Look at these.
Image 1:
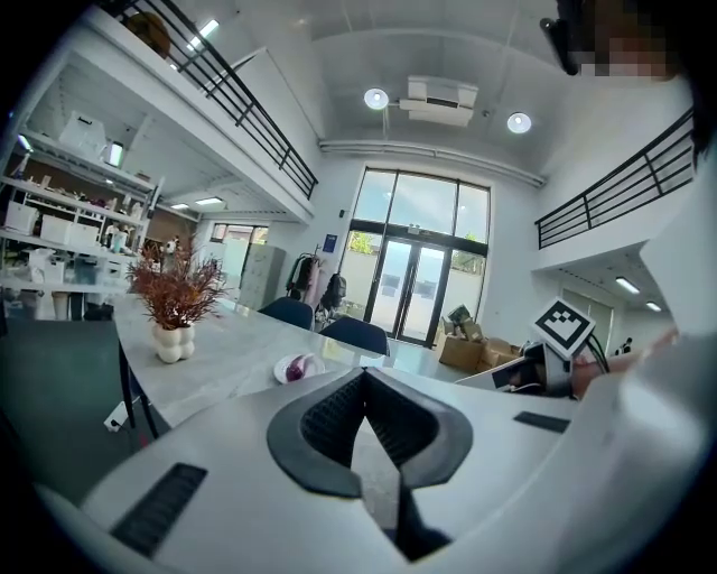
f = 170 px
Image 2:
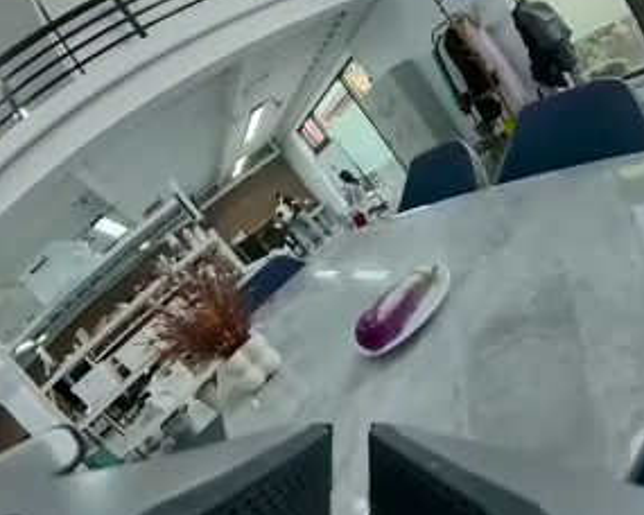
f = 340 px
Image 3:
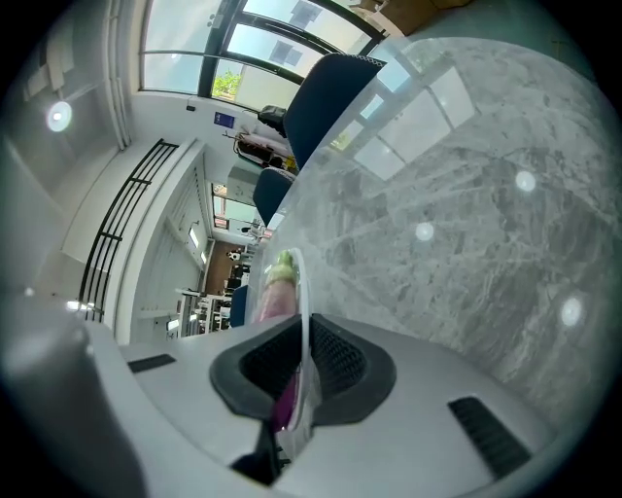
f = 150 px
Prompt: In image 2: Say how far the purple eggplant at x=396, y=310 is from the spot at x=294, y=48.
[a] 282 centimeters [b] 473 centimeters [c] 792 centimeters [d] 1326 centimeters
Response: [b] 473 centimeters

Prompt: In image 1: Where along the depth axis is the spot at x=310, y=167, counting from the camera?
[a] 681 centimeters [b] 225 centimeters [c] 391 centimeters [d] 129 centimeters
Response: [c] 391 centimeters

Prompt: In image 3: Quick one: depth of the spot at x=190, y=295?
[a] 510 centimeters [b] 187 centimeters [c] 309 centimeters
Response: [b] 187 centimeters

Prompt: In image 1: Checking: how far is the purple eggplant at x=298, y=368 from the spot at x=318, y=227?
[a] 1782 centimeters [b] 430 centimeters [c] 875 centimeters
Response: [b] 430 centimeters

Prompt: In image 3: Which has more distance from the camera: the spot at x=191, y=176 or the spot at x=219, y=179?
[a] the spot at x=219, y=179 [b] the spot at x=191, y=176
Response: [a] the spot at x=219, y=179

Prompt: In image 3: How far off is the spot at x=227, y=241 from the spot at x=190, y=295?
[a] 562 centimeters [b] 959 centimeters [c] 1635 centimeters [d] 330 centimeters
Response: [d] 330 centimeters

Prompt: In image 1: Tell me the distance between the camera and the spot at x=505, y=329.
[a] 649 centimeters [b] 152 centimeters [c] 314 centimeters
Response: [c] 314 centimeters

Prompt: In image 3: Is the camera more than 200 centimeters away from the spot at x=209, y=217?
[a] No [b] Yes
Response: [b] Yes

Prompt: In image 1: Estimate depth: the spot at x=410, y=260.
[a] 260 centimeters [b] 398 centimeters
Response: [b] 398 centimeters

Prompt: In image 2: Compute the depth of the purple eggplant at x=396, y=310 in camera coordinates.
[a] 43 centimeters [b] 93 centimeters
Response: [a] 43 centimeters

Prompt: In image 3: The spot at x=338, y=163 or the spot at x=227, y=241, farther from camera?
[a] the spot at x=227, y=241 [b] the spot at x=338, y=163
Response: [a] the spot at x=227, y=241

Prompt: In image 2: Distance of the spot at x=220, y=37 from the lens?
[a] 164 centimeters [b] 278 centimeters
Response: [b] 278 centimeters

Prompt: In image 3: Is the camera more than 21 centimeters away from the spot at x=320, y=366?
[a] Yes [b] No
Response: [b] No

